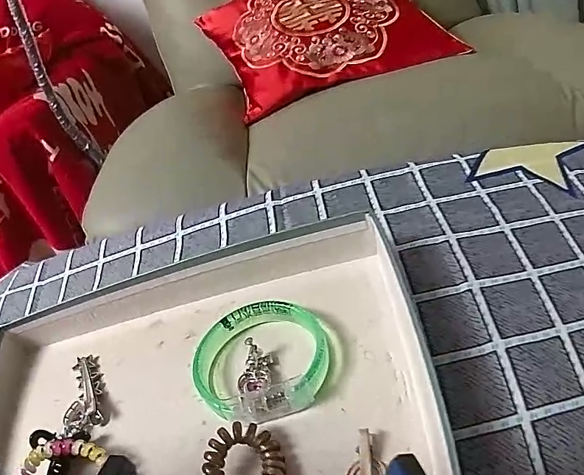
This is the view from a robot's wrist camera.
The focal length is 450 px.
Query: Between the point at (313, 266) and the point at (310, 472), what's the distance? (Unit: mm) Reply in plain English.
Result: Best guess: 133 millimetres.
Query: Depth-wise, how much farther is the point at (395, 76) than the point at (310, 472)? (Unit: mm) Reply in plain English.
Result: Close to 504 millimetres.
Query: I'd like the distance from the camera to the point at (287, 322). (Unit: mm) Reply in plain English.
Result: Roughly 263 millimetres.
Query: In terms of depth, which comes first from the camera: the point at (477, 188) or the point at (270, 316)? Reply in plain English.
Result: The point at (270, 316) sits closer.
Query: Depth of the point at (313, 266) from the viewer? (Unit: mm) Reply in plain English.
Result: The point at (313, 266) sits about 289 millimetres away.
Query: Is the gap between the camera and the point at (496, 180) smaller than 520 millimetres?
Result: Yep
